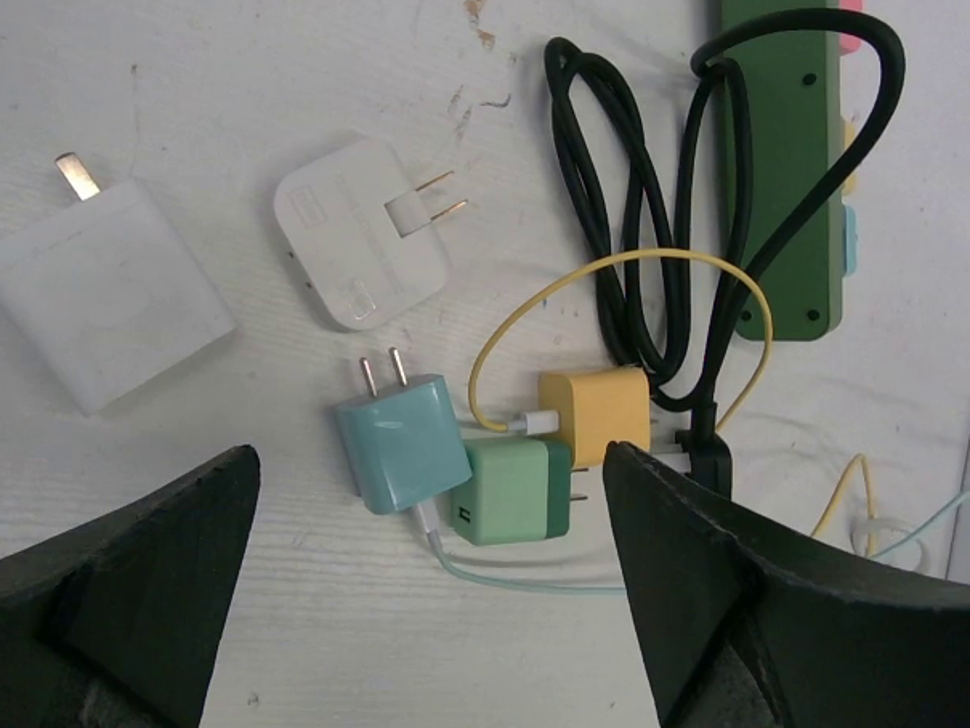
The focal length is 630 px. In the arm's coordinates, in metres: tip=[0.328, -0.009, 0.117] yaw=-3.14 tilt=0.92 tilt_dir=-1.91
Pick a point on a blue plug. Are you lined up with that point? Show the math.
Blue plug: pixel (401, 435)
Going straight down, the gripper lands at: (344, 416)
Error right in the image: about 0.020 m
Error up in the image: about -0.007 m
Image right, in the arm's axes = (cos(yaw), sin(yaw)) = (cos(-3.14), sin(-3.14)) = (-1.000, -0.002)
Image up, in the arm's axes = (-sin(yaw), cos(yaw)) = (0.002, -1.000)
Move = error right * image right + error up * image up = 0.020 * (-1.000, -0.002) + (-0.007) * (0.002, -1.000) = (-0.020, 0.007) m
New position = tip + move = (0.328, -0.009) + (-0.020, 0.007) = (0.308, -0.002) m
Length of the move = sqrt((-0.020)^2 + 0.007^2) = 0.021 m
Lined up (within 0.02 m)? 0.021 >= 0.02, so no
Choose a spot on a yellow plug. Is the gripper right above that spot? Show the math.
Yellow plug: pixel (602, 406)
Going straight down, the gripper lands at: (344, 416)
Error right in the image: about 0.111 m
Error up in the image: about 0.001 m
Image right, in the arm's axes = (cos(yaw), sin(yaw)) = (cos(-3.14), sin(-3.14)) = (-1.000, -0.002)
Image up, in the arm's axes = (-sin(yaw), cos(yaw)) = (0.002, -1.000)
Move = error right * image right + error up * image up = 0.111 * (-1.000, -0.002) + 0.001 * (0.002, -1.000) = (-0.111, -0.001) m
New position = tip + move = (0.328, -0.009) + (-0.111, -0.001) = (0.217, -0.010) m
Length of the move = sqrt((-0.111)^2 + (-0.001)^2) = 0.111 m
Lined up (within 0.02 m)? 0.111 >= 0.02, so no
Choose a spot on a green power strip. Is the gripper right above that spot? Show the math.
Green power strip: pixel (789, 69)
Going straight down, the gripper lands at: (344, 416)
Error right in the image: about 0.205 m
Error up in the image: about 0.159 m
Image right, in the arm's axes = (cos(yaw), sin(yaw)) = (cos(-3.14), sin(-3.14)) = (-1.000, -0.002)
Image up, in the arm's axes = (-sin(yaw), cos(yaw)) = (0.002, -1.000)
Move = error right * image right + error up * image up = 0.205 * (-1.000, -0.002) + 0.159 * (0.002, -1.000) = (-0.205, -0.159) m
New position = tip + move = (0.328, -0.009) + (-0.205, -0.159) = (0.123, -0.168) m
Length of the move = sqrt((-0.205)^2 + (-0.159)^2) = 0.259 m
Lined up (within 0.02 m)? 0.259 >= 0.02, so no
